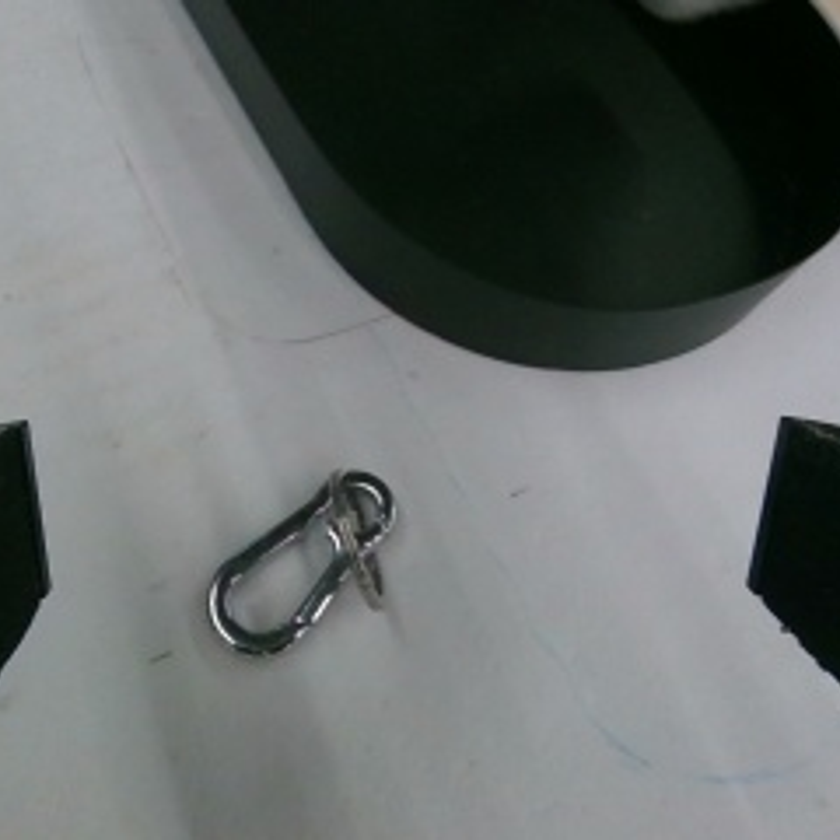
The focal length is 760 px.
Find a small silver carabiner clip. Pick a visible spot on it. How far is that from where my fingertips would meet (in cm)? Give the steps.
Where the fingertips would meet: pixel (375, 463), depth ≈ 11.2 cm
Small silver carabiner clip: pixel (355, 509), depth ≈ 17.4 cm
Forward = object depth − fingertip depth = 17.4 − 11.2 = 6.2 cm
Right of the fingertips ≈ 0.0 cm
Down from the fingertips ≈ 1.4 cm
Distance = √(forward² + right² + down²) = √(6.2² + 0.0² + 1.4²) = 6.4 cm
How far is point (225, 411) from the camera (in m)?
0.183
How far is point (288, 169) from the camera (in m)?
0.204
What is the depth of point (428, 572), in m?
0.170
